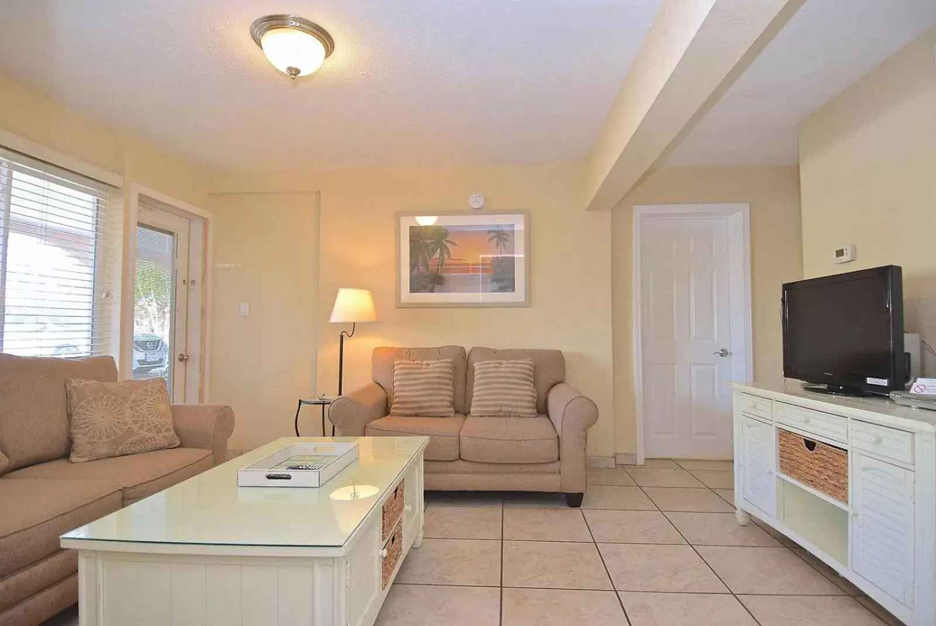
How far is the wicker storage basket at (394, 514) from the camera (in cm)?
182.0
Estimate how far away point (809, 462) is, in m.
2.027
